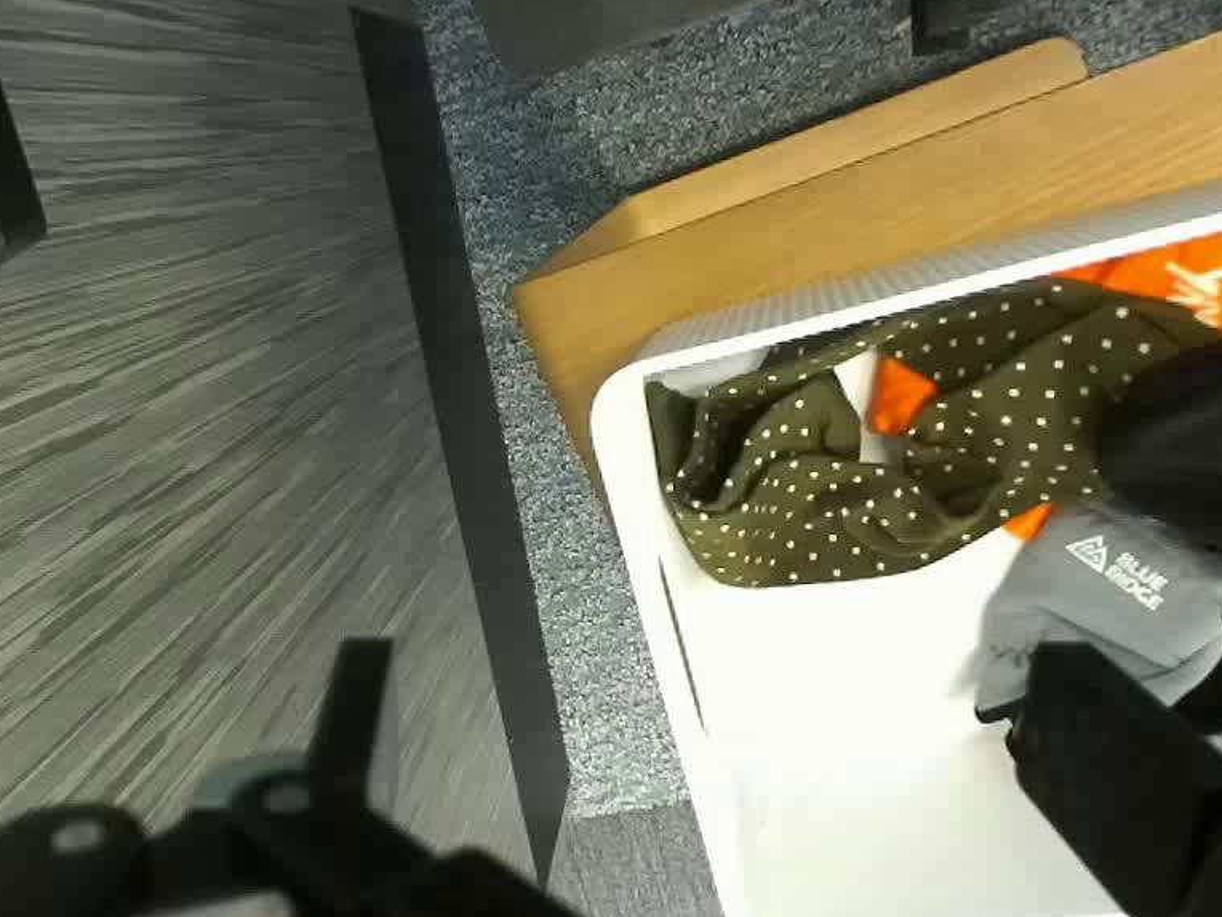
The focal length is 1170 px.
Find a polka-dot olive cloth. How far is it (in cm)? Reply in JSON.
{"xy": [797, 516], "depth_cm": 58.1}
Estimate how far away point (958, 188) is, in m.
0.560
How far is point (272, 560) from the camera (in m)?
0.709
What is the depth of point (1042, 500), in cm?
57.1
